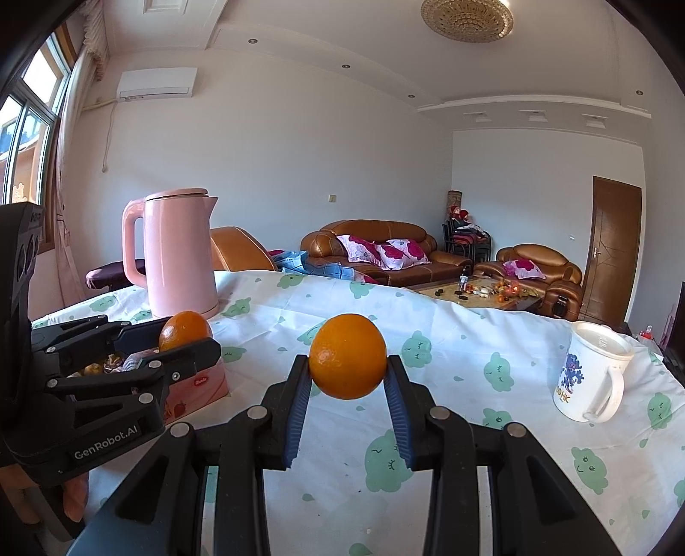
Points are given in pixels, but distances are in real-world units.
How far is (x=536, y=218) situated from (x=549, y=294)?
1.546m

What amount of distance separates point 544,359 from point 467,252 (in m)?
3.769

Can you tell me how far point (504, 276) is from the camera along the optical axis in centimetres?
280.5

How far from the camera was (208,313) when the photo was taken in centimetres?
42.5

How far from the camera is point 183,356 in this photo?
4.80 inches

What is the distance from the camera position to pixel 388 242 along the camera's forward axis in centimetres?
303.8

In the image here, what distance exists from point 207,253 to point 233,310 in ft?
0.378

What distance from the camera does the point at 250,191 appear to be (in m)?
2.365

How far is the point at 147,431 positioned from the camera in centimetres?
7.3

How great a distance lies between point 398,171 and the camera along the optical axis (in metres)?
3.440

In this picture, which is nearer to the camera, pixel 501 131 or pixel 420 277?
pixel 420 277

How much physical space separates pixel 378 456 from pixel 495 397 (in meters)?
0.164

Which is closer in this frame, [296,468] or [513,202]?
[296,468]

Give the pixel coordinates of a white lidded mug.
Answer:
(591,372)

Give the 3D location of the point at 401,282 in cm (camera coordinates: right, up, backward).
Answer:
(53.6, 12.1, -247.5)

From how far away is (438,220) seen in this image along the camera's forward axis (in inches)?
164.83

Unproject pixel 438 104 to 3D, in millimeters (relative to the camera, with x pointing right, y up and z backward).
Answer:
(1424, 2930, -3083)

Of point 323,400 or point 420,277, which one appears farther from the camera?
point 420,277

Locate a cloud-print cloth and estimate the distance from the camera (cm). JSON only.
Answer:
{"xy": [450, 385], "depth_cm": 28.3}
